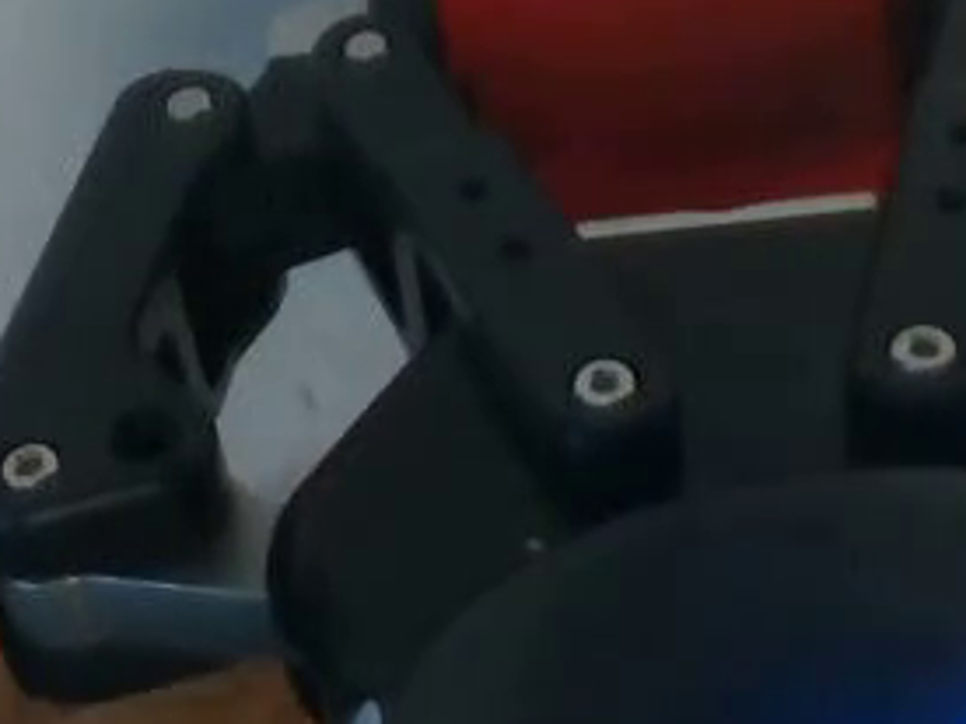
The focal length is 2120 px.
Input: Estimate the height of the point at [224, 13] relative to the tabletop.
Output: 0.0 cm.
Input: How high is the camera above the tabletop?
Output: 22.8 cm.
